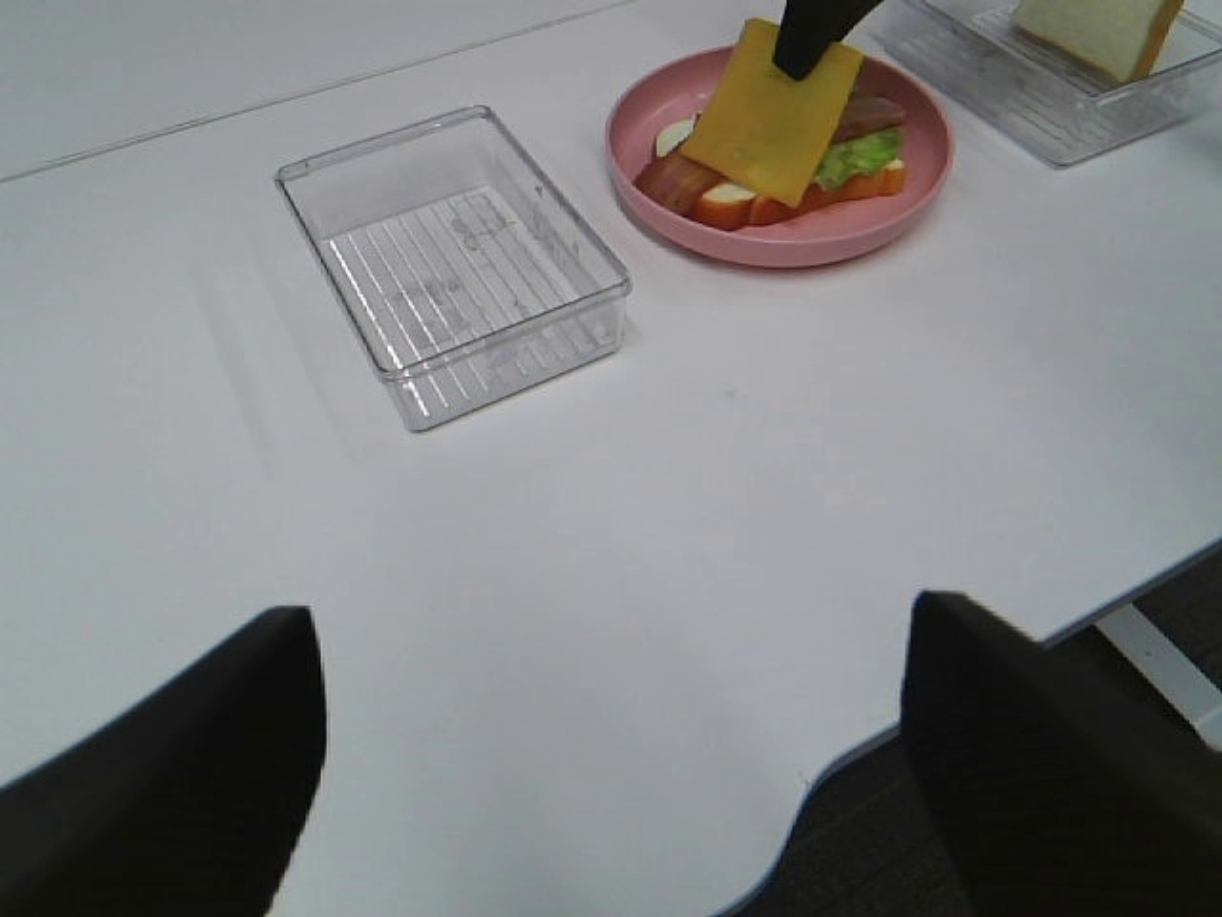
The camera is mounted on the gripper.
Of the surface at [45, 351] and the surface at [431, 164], the surface at [431, 164] is higher.
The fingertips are 10 inches off the tabletop.
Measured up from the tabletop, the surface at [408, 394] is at 1 inch.
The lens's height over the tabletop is 14 inches.
